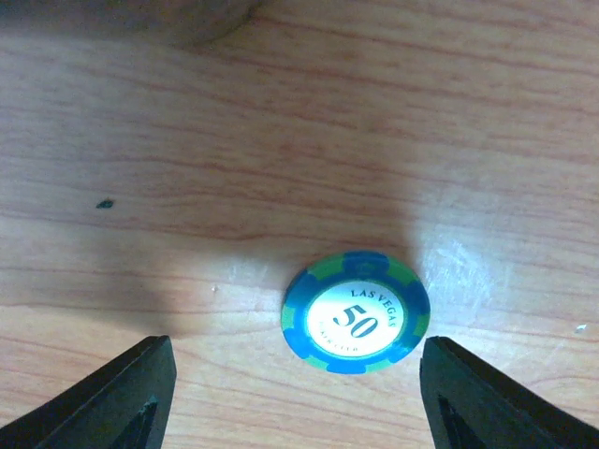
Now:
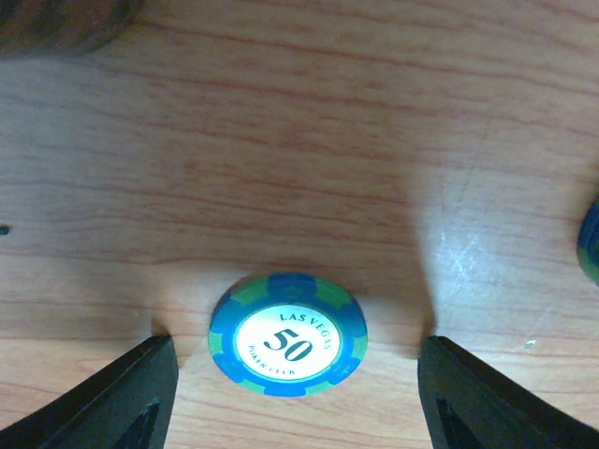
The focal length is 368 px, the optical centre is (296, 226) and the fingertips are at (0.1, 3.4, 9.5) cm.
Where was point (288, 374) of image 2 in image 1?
[352, 351]
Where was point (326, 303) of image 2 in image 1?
[395, 280]
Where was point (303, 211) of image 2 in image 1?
[381, 193]
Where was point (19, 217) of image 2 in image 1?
[122, 192]
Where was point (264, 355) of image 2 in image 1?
[332, 331]
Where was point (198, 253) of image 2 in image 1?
[281, 230]
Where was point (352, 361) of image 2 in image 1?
[413, 339]
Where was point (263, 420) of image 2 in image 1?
[319, 399]
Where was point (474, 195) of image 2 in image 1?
[539, 181]
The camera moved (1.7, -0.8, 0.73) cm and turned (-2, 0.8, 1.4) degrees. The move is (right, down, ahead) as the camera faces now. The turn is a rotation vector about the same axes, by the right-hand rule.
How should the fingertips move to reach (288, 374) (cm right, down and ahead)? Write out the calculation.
In image 1: (352, 351)
Lens distortion: small
Without the rotation = (352, 351) rotated by (2, -0.8, -1.4) degrees = (349, 335)
Shift in x = 349 − 288 = 61 px
Pixels from centre = 349 − 296 = 53 px
Depth = (focal length × move right − pixels from centre × move ahead) / shift = (368 × 1.7 − 53 × 0.73) / 61 = (625.6 − 38.69) / 61 = 586.91 / 61 = 9.6 cm
Right of the camera = (x − centre x) × depth / focal length = (288 − 296) × 9.6 / 368 = -0.2 cm
Down from the camera = (y − centre y) × depth / focal length = (374 − 226) × 9.6 / 368 = 3.9 cm
Offset = (right, down, depth) − fingertips = (-0.2, 3.9, 9.6) − (0.1, 3.4, 9.5) = (-0.3, 0.5, 0.1) cm
Between the fingers? yes
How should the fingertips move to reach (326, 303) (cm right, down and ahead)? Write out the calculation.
In image 1: (395, 280)
Lens distortion: small
Without the rotation = (395, 280) rotated by (2, -0.8, -1.4) degrees = (390, 264)
Shift in x = 390 − 326 = 64 px
Pixels from centre = 390 − 296 = 94 px
Depth = (focal length × move right − pixels from centre × move ahead) / shift = (368 × 1.7 − 94 × 0.73) / 64 = (625.6 − 68.62) / 64 = 556.98 / 64 = 8.7 cm
Right of the camera = (x − centre x) × depth / focal length = (326 − 296) × 8.7 / 368 = 0.7 cm
Down from the camera = (y − centre y) × depth / focal length = (303 − 226) × 8.7 / 368 = 1.8 cm
Offset = (right, down, depth) − fingertips = (0.7, 1.8, 8.7) − (0.1, 3.4, 9.5) = (0.6, -1.6, -0.8) cm
Between the fingers? maybe
